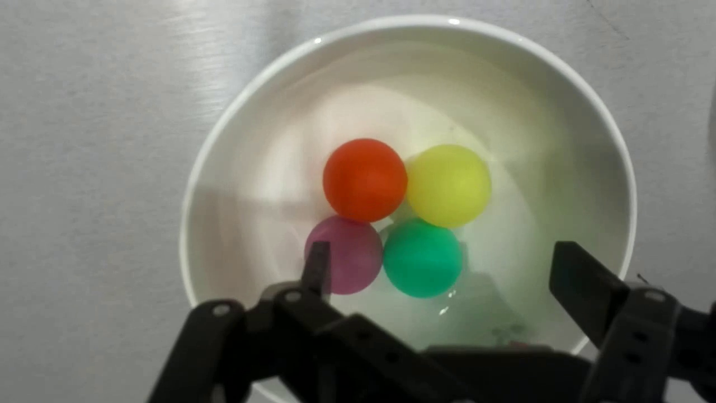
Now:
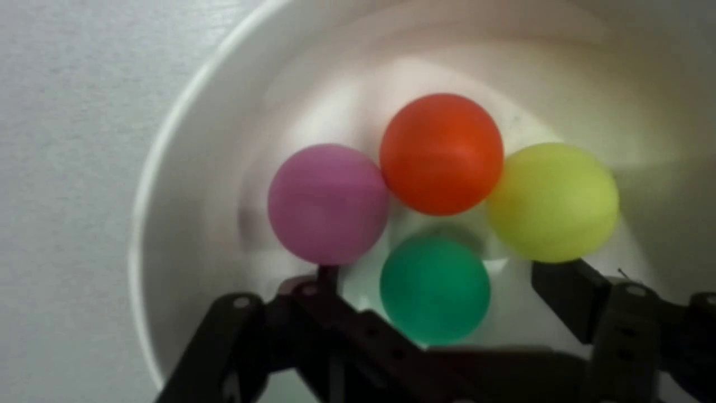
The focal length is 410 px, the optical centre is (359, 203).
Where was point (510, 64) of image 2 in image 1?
[416, 84]
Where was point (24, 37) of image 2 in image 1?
[45, 67]
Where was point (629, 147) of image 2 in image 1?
[503, 141]
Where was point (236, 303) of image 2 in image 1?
on the gripper
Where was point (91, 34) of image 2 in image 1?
[99, 64]
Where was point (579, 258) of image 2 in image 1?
on the gripper
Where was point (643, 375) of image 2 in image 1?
on the gripper
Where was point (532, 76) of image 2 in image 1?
[433, 92]
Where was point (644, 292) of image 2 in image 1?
on the gripper
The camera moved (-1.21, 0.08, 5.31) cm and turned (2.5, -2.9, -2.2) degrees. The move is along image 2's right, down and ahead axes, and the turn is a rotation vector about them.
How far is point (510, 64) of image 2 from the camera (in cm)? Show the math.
Same point in image 1: (416, 84)
Lens distortion: small
Without the rotation = (416, 84) rotated by (-2.5, 2.9, 2.2) degrees = (441, 105)
Disparity in x = 441 - 510 = -69 px
Pixels from centre = 441 - 359 = 82 px
Depth = (focal length * move right - pixels from centre * move ahead) / disparity = (410 * (-1.21) - 82 * 5.31) / (-69) = (-496.1 - 435.42) / (-69) = -931.52 / (-69) = 13.5 cm
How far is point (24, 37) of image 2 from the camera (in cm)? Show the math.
Same point in image 1: (45, 67)
Lens distortion: small
Without the rotation = (45, 67) rotated by (-2.5, 2.9, 2.2) degrees = (85, 80)
Disparity in x = 85 - 24 = 61 px
Pixels from centre = 85 - 359 = -274 px
Depth = (focal length * move right - pixels from centre * move ahead) / disparity = (410 * (-1.21) - (-274) * 5.31) / 61 = (-496.1 - (-1454.94)) / 61 = 958.84 / 61 = 15.7 cm
